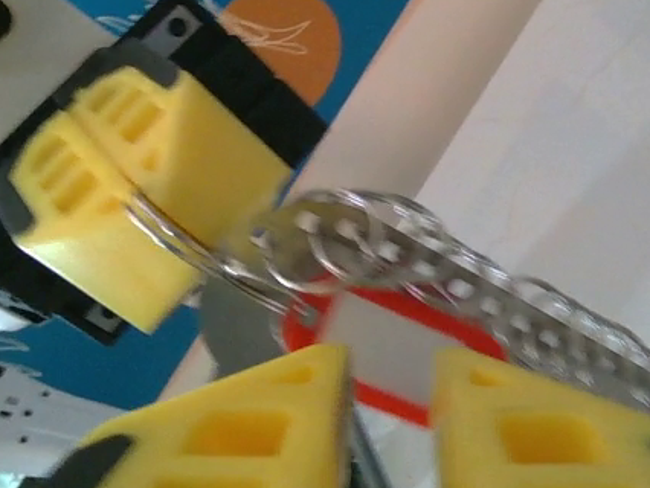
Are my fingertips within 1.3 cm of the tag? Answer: nope
